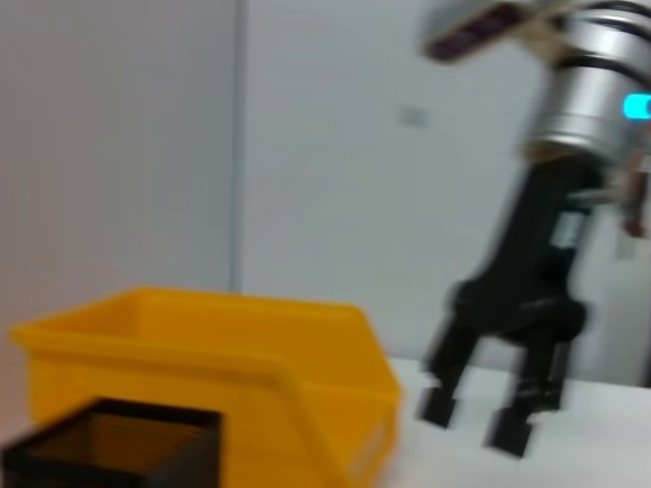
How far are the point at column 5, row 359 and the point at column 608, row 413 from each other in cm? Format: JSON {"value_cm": 49}
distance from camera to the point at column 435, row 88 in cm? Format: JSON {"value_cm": 79}
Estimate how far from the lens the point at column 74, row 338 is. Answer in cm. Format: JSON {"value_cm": 45}
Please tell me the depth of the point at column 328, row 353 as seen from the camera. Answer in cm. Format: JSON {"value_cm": 54}
